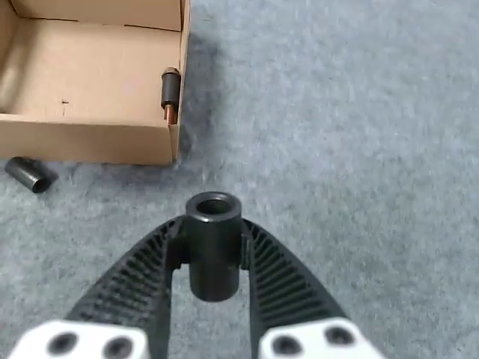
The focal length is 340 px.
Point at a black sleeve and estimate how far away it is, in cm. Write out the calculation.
Position in the image: (213, 257)
Edge pixels: (214, 191), (214, 301)
Size in pixels = 301 - 191 = 110 px
True size ≈ 4.3 cm
Depth = focal length * true size / size in pixels = 340 * 4.3 / 110 = 13.3 cm
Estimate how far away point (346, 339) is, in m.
0.079
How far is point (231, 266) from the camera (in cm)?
12.6
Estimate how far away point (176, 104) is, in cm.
30.6
